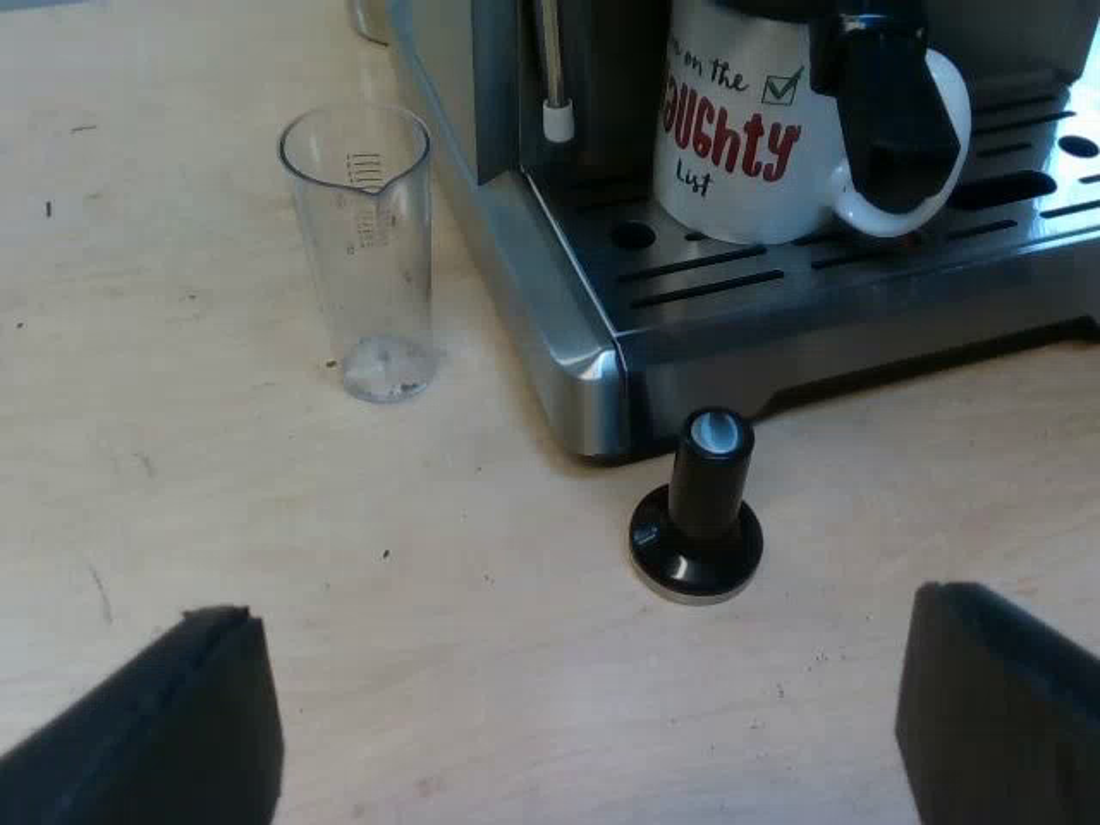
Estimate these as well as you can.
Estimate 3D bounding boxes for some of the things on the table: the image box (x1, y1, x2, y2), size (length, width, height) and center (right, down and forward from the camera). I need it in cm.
black coffee tamper: [629, 409, 763, 605]; [4.7, 3.6, 6.9]; [5.3, 3.4, 36.3] cm

